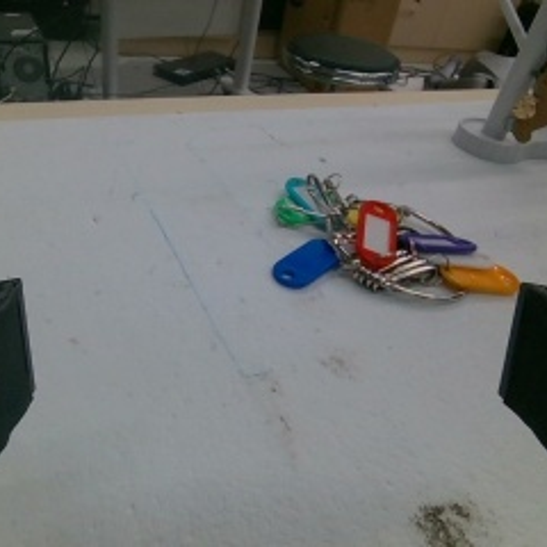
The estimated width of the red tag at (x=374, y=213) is 0.022m.
